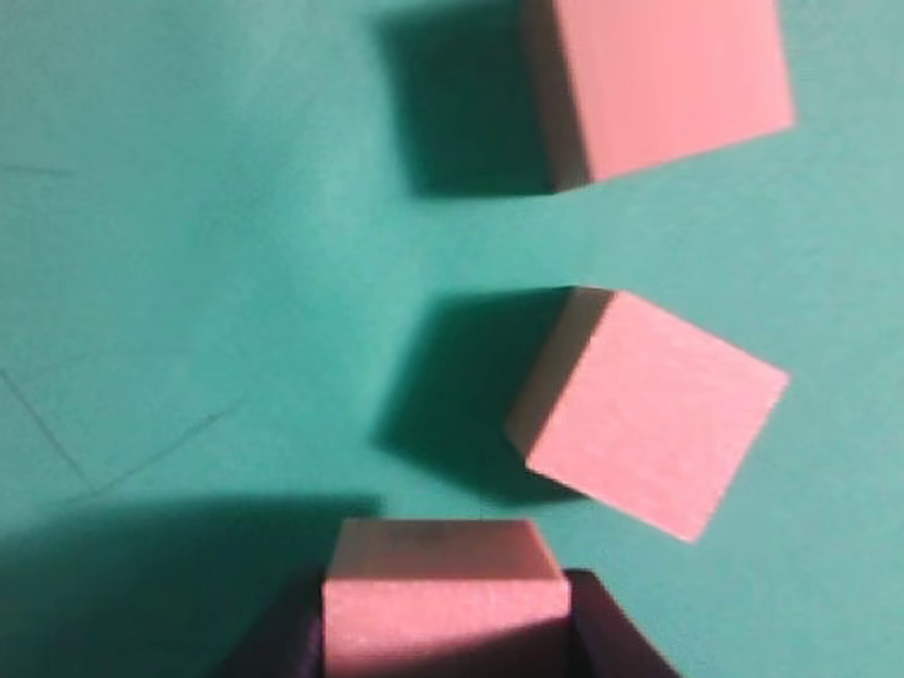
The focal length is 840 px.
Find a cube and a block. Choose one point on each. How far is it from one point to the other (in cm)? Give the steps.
Cube: at (642, 81), depth ≈ 12.0 cm
Block: at (642, 411), depth ≈ 12.9 cm
Offset in the image plane ≈ 4.7 cm
Depth offset = 12.9 - 12.0 = 0.9 cm
Total distance = √(offset in the image plane² + depth offset²) = √(4.7² + 0.9²) = 4.8 cm
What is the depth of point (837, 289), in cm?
15.7
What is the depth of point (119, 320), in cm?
15.0
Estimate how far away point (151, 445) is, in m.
0.154
